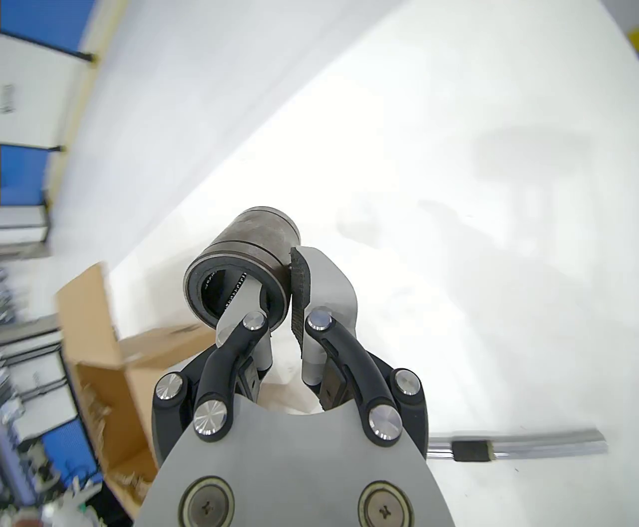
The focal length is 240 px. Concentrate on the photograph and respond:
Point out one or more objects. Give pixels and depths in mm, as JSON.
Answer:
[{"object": "box", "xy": [99, 325], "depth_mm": 264}]

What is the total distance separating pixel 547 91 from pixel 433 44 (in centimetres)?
10.1

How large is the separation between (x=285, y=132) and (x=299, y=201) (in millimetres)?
85

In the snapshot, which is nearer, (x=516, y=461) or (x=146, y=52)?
(x=516, y=461)

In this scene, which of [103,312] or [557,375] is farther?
[103,312]

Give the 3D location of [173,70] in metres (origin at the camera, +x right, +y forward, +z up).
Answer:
(-0.729, 1.252, 1.041)

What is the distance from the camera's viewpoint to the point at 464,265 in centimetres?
21.0

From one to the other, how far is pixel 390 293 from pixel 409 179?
0.115 metres

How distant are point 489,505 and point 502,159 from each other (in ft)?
1.102

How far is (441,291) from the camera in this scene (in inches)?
8.79

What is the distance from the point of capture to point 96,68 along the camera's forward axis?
6.236ft

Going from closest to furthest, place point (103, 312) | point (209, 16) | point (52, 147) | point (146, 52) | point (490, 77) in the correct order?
point (490, 77) < point (103, 312) < point (209, 16) < point (146, 52) < point (52, 147)

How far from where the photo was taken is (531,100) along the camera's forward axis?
16.7 cm

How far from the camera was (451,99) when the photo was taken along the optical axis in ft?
0.643

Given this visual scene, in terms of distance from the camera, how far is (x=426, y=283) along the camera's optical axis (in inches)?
9.07

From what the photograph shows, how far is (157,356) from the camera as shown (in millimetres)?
261

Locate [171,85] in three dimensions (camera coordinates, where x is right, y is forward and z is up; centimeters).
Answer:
(-75.0, 127.4, 96.5)

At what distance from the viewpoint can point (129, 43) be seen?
5.275 feet
